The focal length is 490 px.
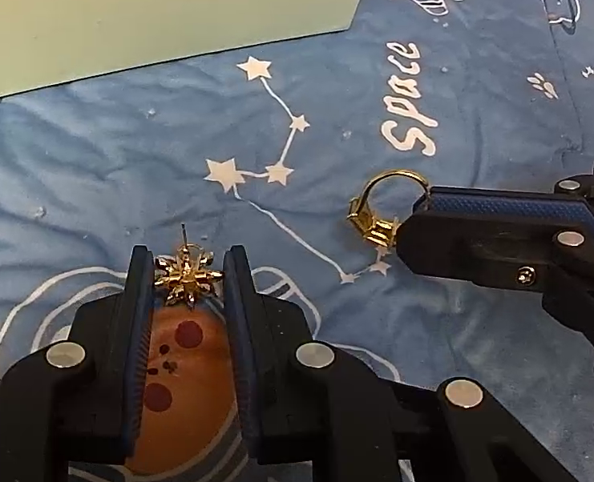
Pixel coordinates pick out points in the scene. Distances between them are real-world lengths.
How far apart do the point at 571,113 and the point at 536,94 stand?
0.027 meters

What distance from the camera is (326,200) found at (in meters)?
0.159

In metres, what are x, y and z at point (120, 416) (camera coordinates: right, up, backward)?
(-0.026, -0.029, -0.072)

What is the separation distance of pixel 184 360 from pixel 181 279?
2.1 centimetres

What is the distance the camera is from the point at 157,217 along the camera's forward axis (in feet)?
0.449

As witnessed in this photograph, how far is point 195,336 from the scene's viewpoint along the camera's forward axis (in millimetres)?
122

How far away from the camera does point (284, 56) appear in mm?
190

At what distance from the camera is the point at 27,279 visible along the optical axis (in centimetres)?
11.4

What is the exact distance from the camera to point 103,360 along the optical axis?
8.1cm

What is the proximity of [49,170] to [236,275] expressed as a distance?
0.226 feet

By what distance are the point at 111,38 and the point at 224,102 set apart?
46 mm

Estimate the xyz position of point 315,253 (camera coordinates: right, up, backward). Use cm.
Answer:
(0.6, -0.4, -14.7)

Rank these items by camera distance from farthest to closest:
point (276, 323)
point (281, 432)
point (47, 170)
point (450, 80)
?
1. point (450, 80)
2. point (47, 170)
3. point (276, 323)
4. point (281, 432)

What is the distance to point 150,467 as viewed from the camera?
101 millimetres

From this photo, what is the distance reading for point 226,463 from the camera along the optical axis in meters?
0.107

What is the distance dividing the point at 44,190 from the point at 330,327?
0.297 feet

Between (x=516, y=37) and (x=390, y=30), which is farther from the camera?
(x=516, y=37)

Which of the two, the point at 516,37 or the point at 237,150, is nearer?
the point at 237,150

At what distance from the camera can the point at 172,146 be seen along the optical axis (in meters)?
0.152

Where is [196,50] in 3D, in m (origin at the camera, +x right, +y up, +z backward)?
(-0.037, 0.072, -0.174)

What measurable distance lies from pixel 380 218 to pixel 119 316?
87 millimetres

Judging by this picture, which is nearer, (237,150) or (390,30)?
(237,150)

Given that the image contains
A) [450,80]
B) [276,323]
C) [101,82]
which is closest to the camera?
[276,323]
